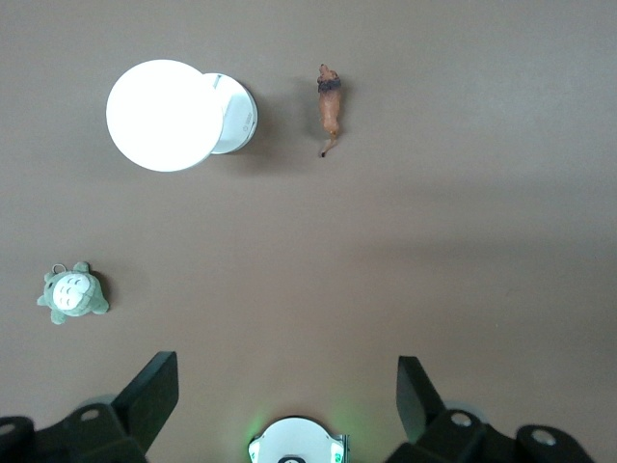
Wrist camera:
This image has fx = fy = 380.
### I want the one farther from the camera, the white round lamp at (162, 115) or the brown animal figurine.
brown animal figurine

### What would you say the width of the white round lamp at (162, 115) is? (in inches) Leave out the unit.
4.4

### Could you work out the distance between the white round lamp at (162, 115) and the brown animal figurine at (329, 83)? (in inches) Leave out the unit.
9.4

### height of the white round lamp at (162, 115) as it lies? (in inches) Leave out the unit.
9.2

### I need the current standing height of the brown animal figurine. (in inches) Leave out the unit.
2.7

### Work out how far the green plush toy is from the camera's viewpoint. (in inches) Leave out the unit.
24.2

